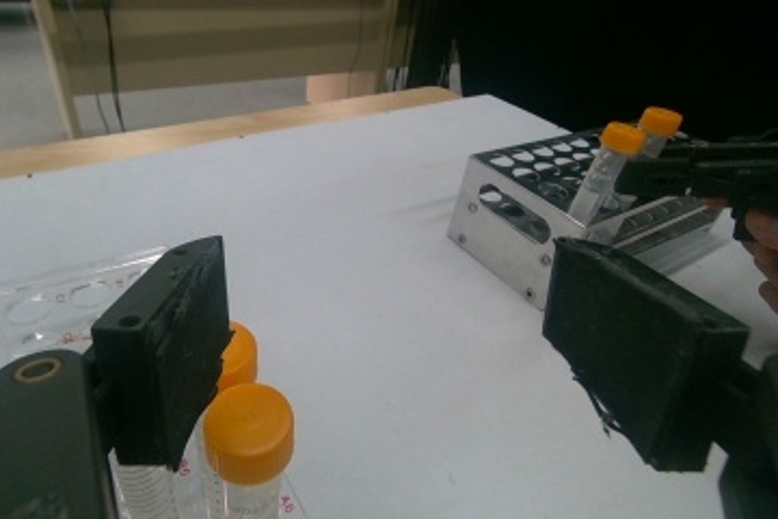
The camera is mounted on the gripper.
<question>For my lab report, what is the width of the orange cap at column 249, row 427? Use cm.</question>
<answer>2.0 cm</answer>
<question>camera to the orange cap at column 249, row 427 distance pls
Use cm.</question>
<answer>10.6 cm</answer>
